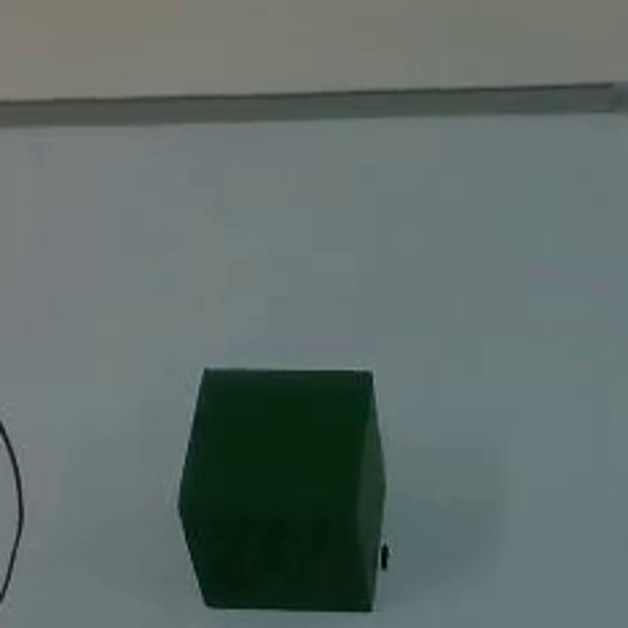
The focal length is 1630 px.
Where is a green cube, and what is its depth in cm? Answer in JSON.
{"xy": [283, 492], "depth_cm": 43.1}
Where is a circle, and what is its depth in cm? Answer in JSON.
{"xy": [14, 497], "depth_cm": 50.4}
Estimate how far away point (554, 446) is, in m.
0.502
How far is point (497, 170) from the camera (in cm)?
58.9
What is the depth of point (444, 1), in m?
0.666
